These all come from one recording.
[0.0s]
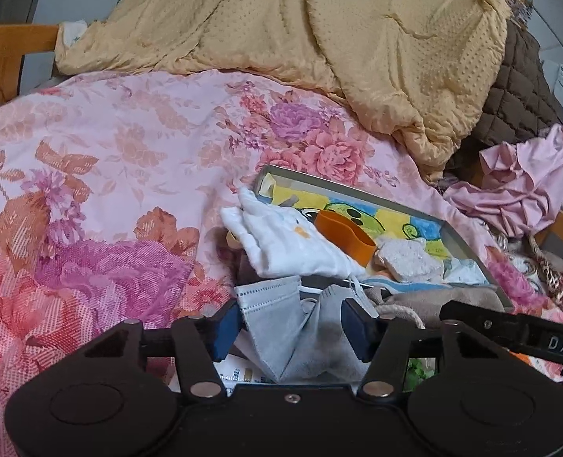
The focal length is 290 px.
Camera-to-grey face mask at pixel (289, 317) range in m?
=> ~0.172m
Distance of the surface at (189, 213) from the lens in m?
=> ~0.267m
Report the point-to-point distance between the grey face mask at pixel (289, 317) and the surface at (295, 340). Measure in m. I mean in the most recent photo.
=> ~0.016m
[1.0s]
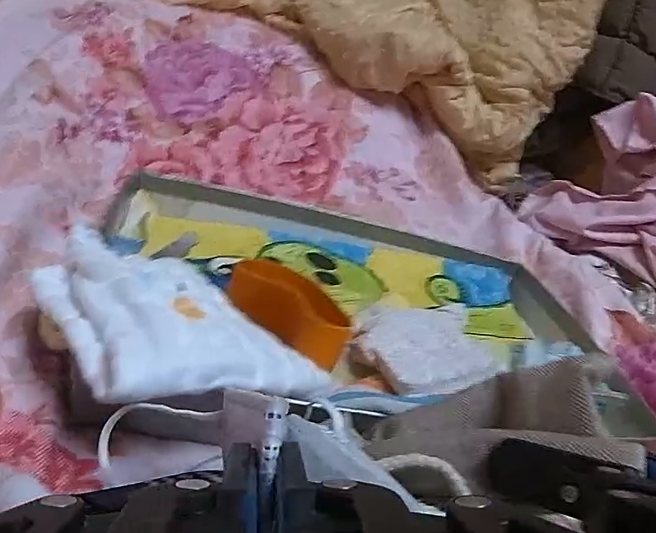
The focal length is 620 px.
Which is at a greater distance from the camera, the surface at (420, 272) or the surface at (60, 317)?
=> the surface at (420, 272)
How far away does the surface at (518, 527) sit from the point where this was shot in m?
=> ~0.086m
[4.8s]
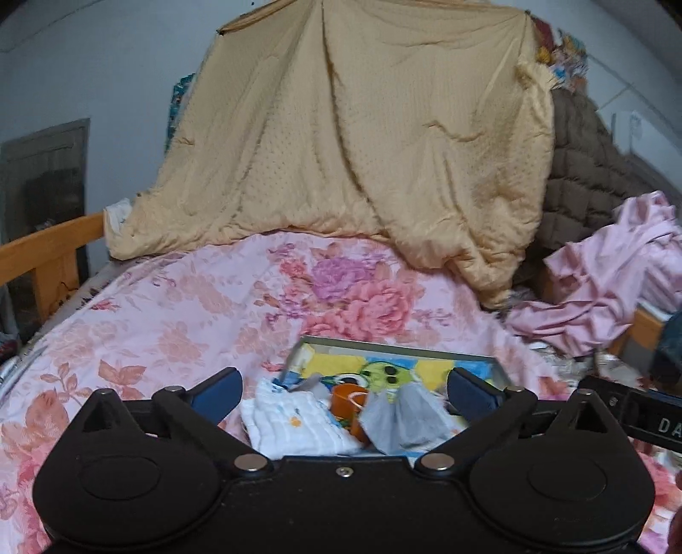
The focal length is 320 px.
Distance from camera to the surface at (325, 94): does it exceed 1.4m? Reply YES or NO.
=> NO
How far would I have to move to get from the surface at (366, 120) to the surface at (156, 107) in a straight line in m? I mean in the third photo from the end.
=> ~0.460m
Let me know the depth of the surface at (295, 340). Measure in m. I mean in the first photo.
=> ~0.161m
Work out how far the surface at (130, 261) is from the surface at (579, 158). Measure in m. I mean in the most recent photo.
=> ~1.123m
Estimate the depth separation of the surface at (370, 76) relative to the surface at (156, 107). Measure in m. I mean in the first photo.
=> ~0.292m
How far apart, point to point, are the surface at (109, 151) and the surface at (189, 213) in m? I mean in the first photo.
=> ~0.109m
